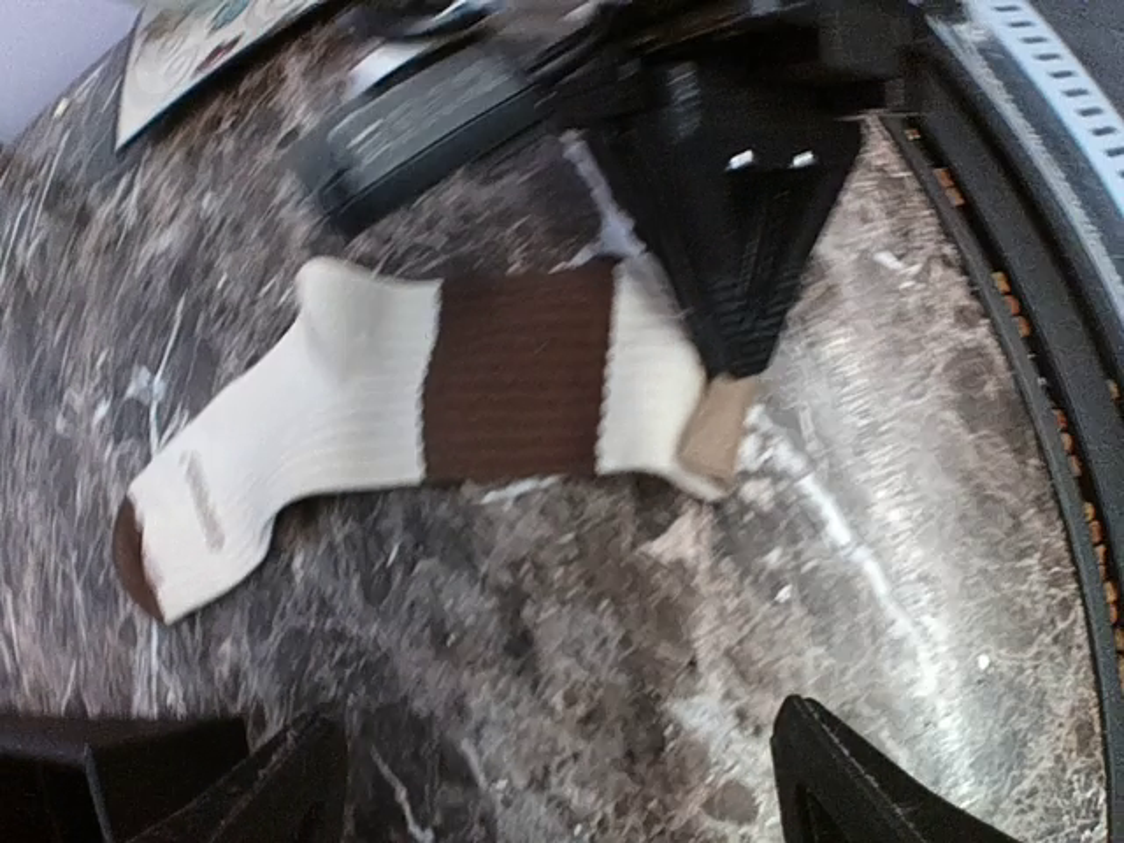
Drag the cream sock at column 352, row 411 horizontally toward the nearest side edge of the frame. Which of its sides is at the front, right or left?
left
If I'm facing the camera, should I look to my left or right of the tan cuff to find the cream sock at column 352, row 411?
right
